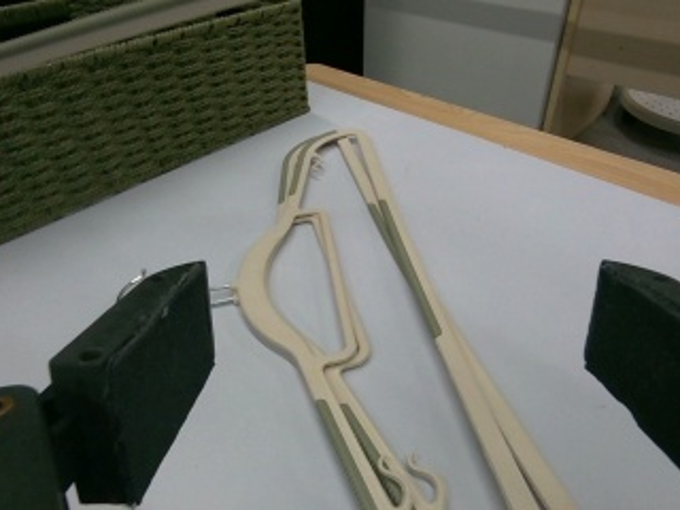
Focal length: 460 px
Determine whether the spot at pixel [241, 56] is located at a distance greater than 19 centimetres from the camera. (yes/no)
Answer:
yes
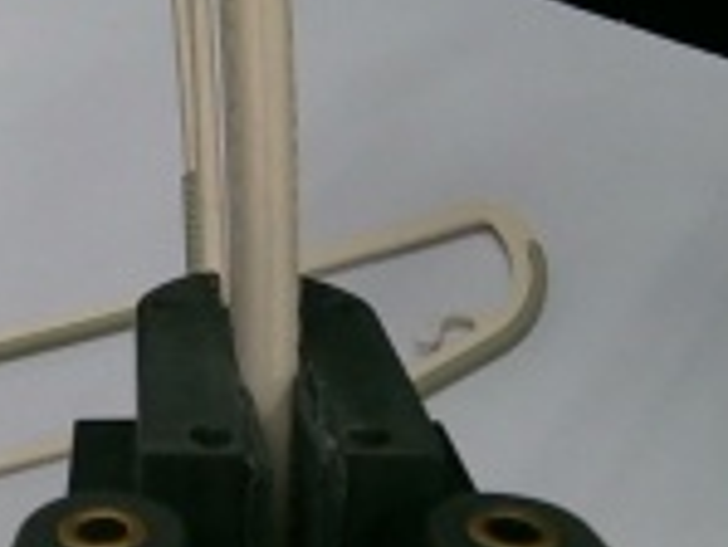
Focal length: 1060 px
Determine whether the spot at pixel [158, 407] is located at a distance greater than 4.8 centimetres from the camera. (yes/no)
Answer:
yes
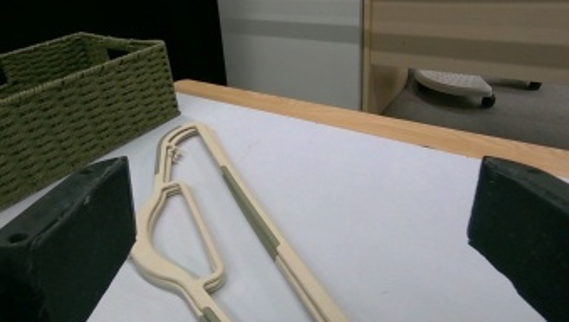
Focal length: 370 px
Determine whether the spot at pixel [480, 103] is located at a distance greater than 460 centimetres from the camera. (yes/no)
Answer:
no
